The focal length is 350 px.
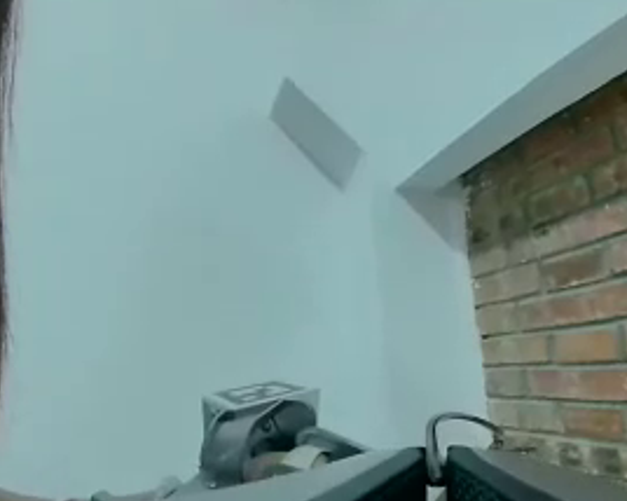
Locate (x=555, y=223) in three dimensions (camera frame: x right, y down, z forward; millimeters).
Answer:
(380, -51, 473)

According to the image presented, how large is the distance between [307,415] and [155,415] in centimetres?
49.2

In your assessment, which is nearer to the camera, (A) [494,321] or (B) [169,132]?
(A) [494,321]

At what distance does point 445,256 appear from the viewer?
68.4cm

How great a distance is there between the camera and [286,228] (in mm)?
707

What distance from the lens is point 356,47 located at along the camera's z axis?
81.1 cm

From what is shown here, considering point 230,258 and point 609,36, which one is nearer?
point 609,36

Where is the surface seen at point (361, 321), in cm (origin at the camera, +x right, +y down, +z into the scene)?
(8.7, 13.6, 66.7)

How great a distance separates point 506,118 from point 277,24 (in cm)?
65.1

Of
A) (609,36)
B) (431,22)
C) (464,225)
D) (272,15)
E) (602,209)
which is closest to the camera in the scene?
(609,36)

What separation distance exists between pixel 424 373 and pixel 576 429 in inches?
11.49

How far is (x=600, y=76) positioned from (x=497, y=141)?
0.20m

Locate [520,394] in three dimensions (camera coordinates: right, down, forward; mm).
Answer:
(351, 259, 514)

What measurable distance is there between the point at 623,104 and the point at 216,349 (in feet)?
2.52

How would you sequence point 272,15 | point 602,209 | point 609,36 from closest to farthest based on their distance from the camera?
point 609,36 → point 602,209 → point 272,15

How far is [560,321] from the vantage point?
0.45 metres

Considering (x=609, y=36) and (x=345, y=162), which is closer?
(x=609, y=36)

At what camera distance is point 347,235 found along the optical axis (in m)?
0.72

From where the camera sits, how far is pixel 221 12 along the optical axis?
0.82m

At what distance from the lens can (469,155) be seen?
55.8 cm

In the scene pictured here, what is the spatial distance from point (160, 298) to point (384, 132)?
0.52 metres

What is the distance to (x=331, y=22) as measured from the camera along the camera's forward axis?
2.781ft

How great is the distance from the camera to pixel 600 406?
35.7 centimetres
